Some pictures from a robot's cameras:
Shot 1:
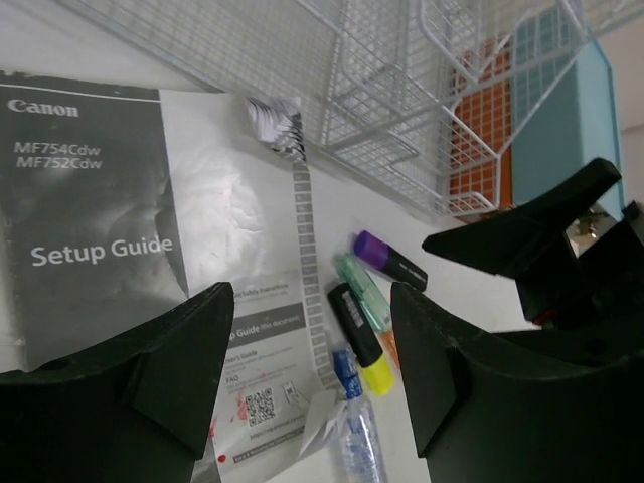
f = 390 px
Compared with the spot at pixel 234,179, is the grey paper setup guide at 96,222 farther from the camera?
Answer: No
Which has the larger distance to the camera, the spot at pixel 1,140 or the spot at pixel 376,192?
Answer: For the spot at pixel 1,140 versus the spot at pixel 376,192, the deeper object is the spot at pixel 376,192.
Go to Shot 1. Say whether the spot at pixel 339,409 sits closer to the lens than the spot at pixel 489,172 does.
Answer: Yes
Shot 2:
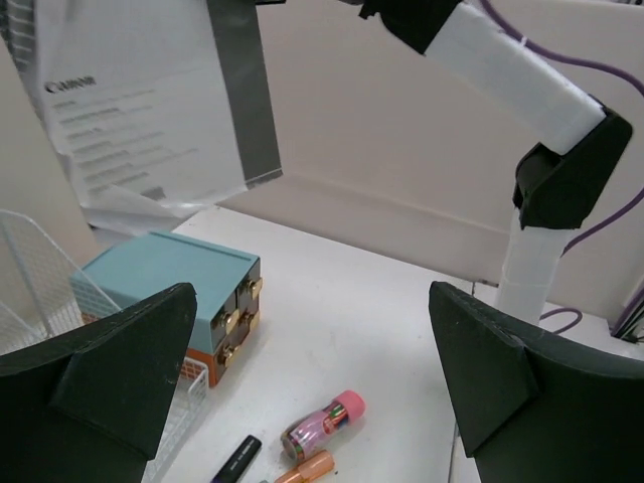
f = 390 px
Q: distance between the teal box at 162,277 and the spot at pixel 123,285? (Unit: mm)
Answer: The direct distance between the teal box at 162,277 and the spot at pixel 123,285 works out to 54 mm.
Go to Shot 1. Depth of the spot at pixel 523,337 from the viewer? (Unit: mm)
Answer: The spot at pixel 523,337 sits 194 mm from the camera.
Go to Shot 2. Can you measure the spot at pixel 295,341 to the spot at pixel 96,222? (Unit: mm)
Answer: The distance from the spot at pixel 295,341 to the spot at pixel 96,222 is 462 mm.
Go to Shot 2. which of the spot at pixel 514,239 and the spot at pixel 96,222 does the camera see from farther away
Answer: Out of the spot at pixel 514,239 and the spot at pixel 96,222, the one further from the camera is the spot at pixel 514,239.
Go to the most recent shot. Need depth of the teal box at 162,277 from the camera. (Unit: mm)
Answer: The camera depth at the teal box at 162,277 is 591 mm.
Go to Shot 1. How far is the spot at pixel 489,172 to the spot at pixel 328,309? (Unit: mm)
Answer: The spot at pixel 489,172 and the spot at pixel 328,309 are 255 mm apart.
